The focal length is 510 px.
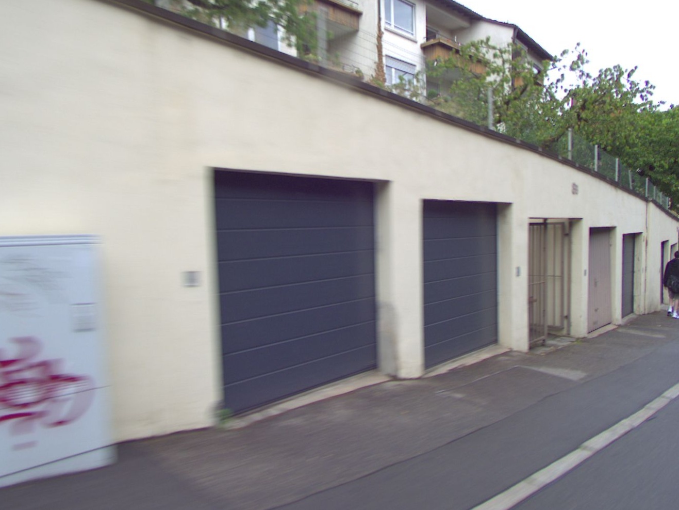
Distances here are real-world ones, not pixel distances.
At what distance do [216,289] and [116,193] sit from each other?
122 centimetres

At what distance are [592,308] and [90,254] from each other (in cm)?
1085

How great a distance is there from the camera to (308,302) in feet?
18.1

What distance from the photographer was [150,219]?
13.2 feet

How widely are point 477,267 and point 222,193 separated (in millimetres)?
4697

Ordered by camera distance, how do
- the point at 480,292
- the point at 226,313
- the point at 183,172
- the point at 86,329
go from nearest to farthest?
the point at 86,329 → the point at 183,172 → the point at 226,313 → the point at 480,292

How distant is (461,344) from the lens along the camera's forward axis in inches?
300

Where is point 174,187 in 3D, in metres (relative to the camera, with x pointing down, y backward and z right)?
(-0.53, -4.17, -1.36)

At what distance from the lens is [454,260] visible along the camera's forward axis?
7.46 m

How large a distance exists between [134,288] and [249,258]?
1243mm

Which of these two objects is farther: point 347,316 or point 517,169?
point 517,169

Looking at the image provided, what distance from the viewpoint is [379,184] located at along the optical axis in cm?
631

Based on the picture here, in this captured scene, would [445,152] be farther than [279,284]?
Yes

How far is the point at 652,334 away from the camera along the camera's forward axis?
1109 centimetres

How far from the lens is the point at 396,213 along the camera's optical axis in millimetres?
6225

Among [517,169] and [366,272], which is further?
[517,169]

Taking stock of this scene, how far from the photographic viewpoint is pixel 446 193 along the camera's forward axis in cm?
696

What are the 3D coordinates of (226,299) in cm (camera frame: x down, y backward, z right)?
(39, -469, -105)

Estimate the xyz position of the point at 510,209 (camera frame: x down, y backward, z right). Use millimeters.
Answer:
(-702, -8402, 2751)

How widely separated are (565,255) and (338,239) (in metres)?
6.66

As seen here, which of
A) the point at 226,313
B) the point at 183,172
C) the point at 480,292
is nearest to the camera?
the point at 183,172

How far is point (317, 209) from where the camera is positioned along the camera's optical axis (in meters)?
5.55

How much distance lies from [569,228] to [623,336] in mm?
2416
